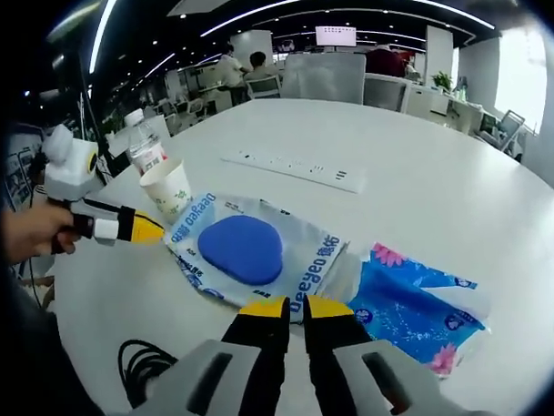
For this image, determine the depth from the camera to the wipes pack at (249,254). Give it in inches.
around 8 in
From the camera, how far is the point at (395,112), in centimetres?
around 62 cm
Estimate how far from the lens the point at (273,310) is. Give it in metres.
around 0.09 m
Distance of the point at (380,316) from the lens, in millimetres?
around 121 mm
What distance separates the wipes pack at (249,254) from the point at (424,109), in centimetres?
around 280 cm
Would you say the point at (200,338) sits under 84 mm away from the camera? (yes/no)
no
